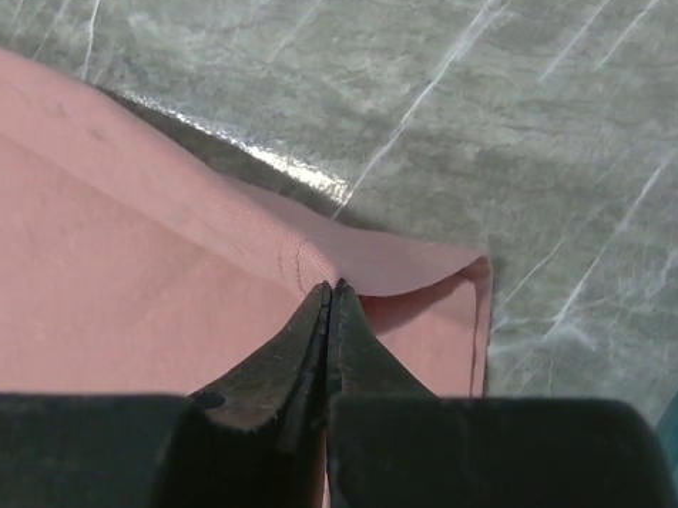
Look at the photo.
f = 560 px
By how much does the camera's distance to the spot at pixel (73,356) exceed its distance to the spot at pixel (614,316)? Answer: 5.7 centimetres
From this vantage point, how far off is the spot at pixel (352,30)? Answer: 28.1 centimetres
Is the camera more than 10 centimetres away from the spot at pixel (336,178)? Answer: yep
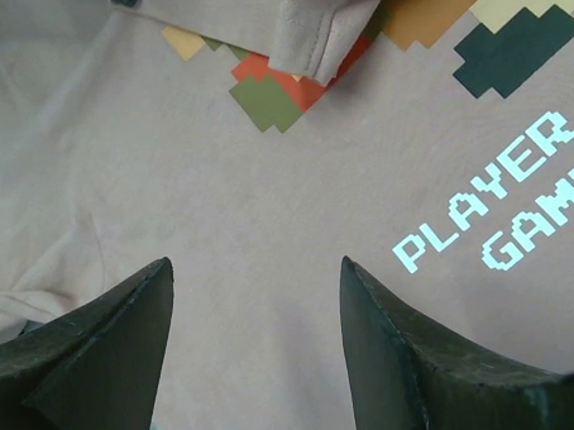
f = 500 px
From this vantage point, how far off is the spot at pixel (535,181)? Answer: 18.4 centimetres
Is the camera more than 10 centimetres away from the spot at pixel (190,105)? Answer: yep
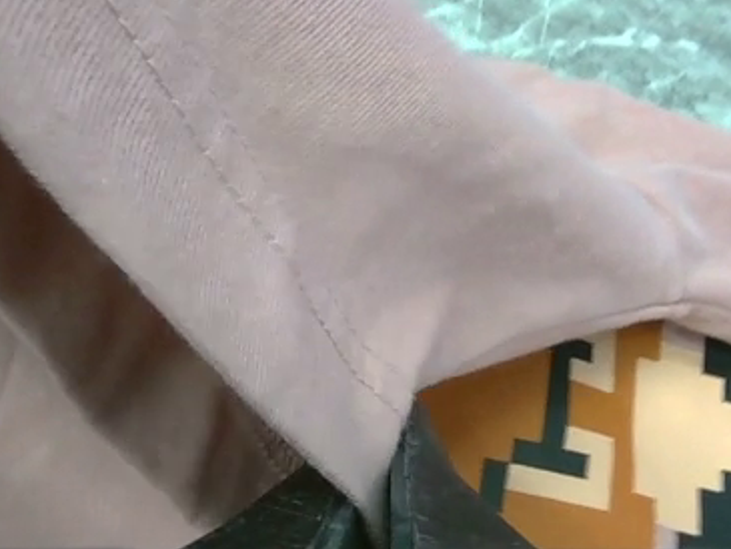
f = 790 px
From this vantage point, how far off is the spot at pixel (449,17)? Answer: 26.8 centimetres
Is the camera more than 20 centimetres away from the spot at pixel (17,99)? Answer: nope
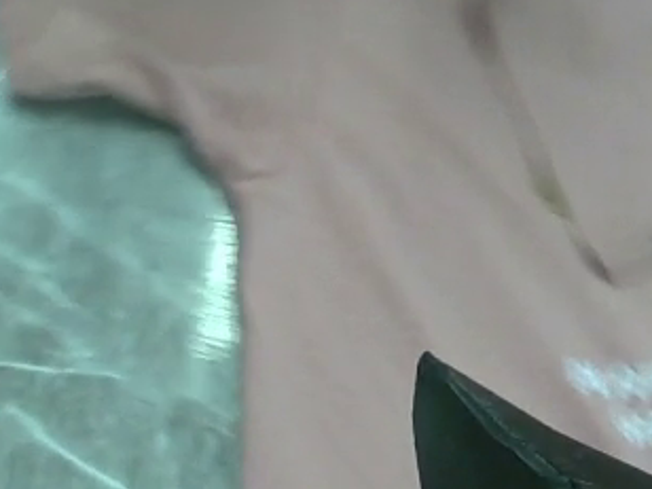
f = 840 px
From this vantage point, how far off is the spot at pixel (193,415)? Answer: 34.3 centimetres
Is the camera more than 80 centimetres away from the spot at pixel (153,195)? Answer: nope
